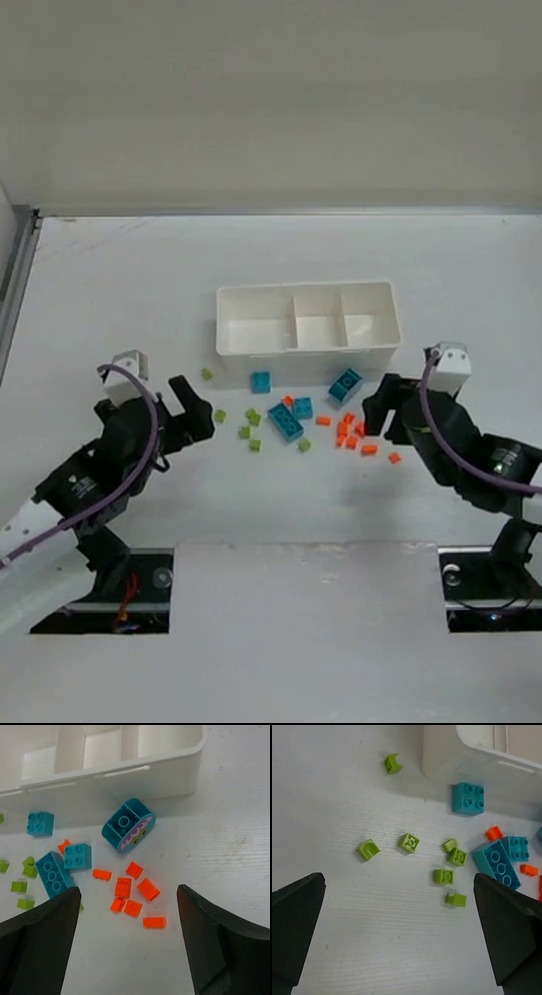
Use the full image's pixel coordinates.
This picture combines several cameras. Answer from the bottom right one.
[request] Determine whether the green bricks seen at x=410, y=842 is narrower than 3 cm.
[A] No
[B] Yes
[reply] [B]
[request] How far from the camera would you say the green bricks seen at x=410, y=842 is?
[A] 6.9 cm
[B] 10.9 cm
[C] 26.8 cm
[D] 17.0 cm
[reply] [C]
